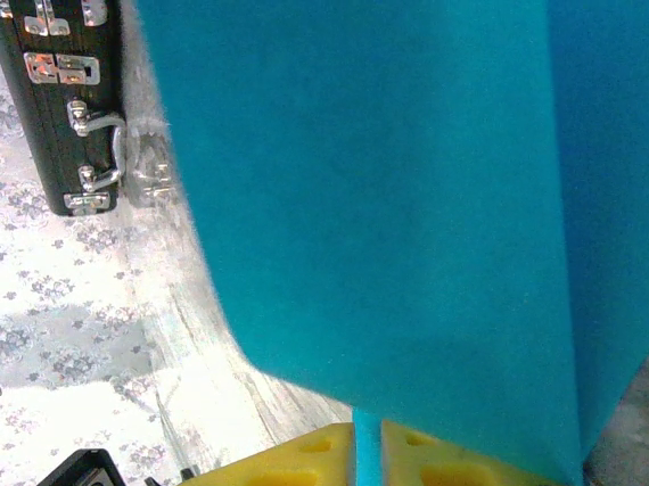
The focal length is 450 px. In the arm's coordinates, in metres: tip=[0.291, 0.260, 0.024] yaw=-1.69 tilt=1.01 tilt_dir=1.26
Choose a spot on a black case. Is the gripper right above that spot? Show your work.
Black case: at (82, 29)
Going straight down, the gripper lands at: (410, 424)
Gap right in the image ~ -0.288 m
Gap up in the image ~ 0.136 m
Image right, in the arm's axes = (cos(yaw), sin(yaw)) = (cos(-1.69), sin(-1.69)) = (-0.119, -0.993)
Image up, in the arm's axes = (-sin(yaw), cos(yaw)) = (0.993, -0.119)
Move = gap right * image right + gap up * image up = -0.288 * (-0.119, -0.993) + 0.136 * (0.993, -0.119) = (0.169, 0.270) m
Target = tip + move = (0.291, 0.260) + (0.169, 0.270) = (0.460, 0.530) m
Distance to move = sqrt(0.169**2 + 0.270**2) = 0.319 m
Lined up (within 0.02 m)? 0.319 >= 0.02, so no
